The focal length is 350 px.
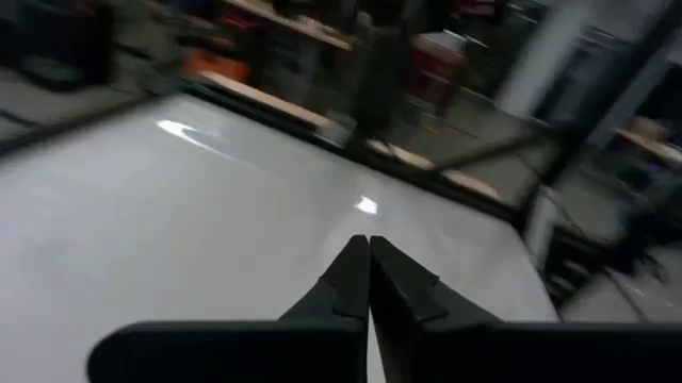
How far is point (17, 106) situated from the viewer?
1.875m

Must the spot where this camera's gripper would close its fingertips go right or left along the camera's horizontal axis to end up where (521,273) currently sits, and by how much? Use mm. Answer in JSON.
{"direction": "right", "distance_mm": 286}

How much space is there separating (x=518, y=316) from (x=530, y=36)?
15.115 ft

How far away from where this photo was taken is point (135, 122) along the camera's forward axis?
0.556 meters

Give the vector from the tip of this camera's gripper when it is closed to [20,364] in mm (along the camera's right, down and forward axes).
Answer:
(-236, 99, 130)

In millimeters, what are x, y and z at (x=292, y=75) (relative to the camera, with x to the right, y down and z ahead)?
(-451, -1061, 3040)

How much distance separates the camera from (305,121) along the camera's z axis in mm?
772

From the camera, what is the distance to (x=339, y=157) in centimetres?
70.8

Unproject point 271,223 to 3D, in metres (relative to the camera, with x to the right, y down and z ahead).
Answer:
(-0.097, 0.039, 0.461)

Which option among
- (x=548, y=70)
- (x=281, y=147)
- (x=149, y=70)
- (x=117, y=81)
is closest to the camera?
(x=281, y=147)

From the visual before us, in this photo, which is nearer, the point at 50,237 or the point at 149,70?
the point at 50,237

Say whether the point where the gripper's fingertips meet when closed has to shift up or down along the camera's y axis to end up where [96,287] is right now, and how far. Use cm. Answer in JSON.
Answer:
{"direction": "down", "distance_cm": 6.4}

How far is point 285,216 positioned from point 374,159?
0.288 meters

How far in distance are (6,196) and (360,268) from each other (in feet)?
1.455

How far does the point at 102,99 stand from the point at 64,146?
2243 millimetres

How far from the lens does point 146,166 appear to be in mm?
473

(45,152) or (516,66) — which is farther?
(516,66)

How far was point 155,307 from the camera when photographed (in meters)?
0.306

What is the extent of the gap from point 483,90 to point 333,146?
4.352 m

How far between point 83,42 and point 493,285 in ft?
8.749

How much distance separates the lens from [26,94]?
6.593ft

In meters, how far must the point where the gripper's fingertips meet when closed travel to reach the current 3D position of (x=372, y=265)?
0.019

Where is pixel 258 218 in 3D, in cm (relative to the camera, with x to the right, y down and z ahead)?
(-11.4, 3.2, 46.1)

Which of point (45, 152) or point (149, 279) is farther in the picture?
point (45, 152)

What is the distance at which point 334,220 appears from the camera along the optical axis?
51.8 centimetres

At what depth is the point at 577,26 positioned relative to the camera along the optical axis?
13.002 feet

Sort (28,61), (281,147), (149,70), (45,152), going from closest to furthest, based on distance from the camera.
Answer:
(45,152), (281,147), (28,61), (149,70)
